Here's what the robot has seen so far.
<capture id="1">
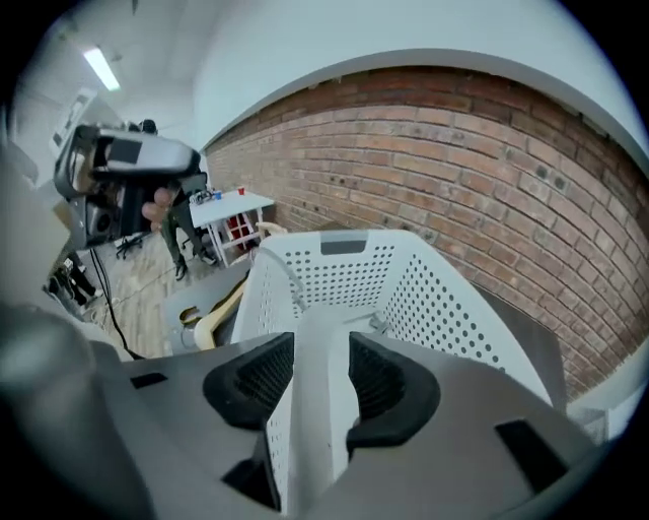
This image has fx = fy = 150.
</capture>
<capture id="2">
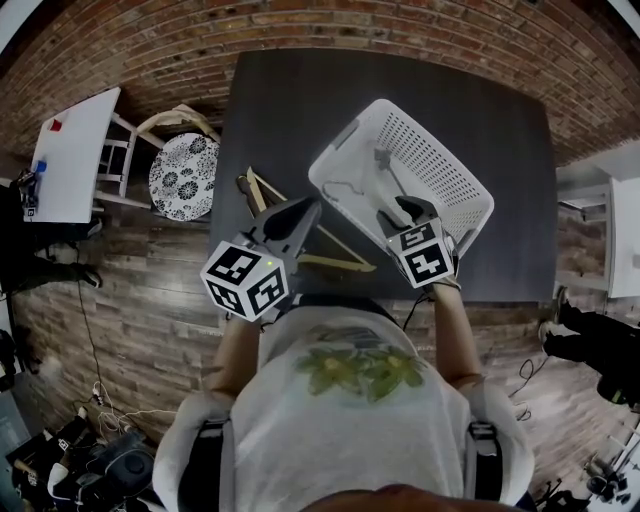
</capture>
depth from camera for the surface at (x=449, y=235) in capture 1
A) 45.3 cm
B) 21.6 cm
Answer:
A) 45.3 cm
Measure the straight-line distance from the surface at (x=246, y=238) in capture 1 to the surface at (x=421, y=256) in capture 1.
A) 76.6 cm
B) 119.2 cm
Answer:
B) 119.2 cm
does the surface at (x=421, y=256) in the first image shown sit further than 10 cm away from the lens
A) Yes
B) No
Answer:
A) Yes
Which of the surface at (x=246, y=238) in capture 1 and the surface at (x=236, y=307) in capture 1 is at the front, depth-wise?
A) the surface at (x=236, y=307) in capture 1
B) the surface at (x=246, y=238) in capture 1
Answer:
A) the surface at (x=236, y=307) in capture 1
